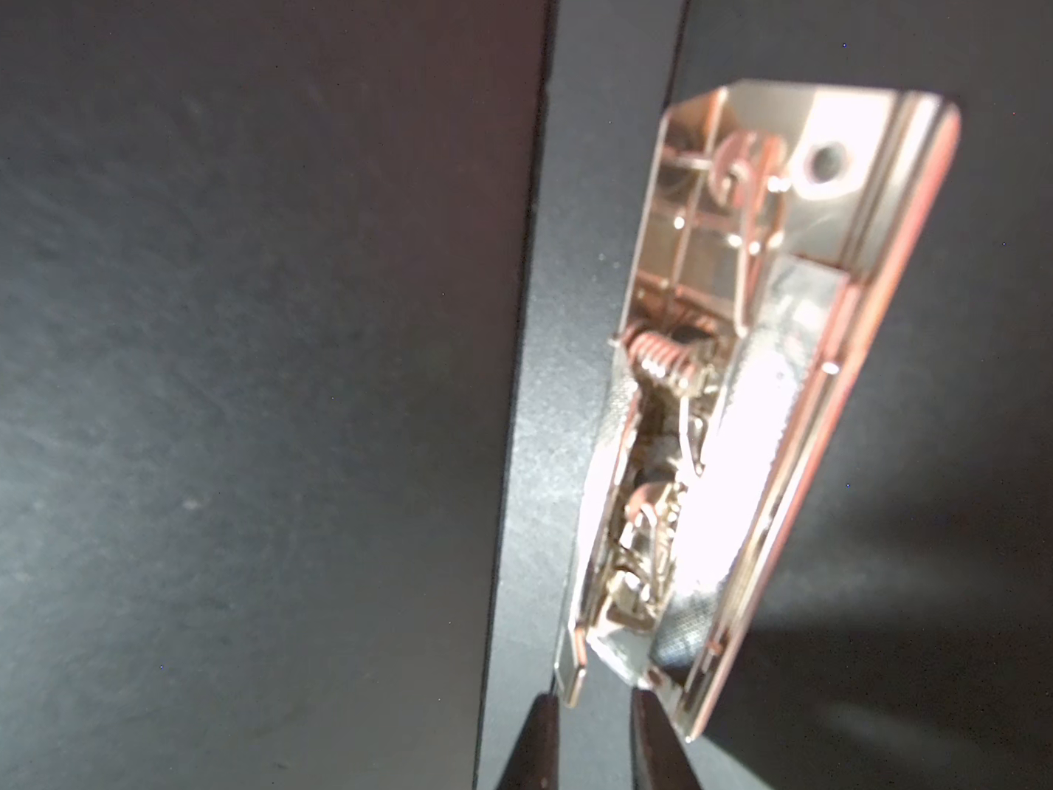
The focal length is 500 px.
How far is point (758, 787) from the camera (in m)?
0.086
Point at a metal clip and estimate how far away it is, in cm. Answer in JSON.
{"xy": [740, 430], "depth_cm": 7.6}
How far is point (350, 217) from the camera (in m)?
0.068
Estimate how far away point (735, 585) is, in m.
0.081
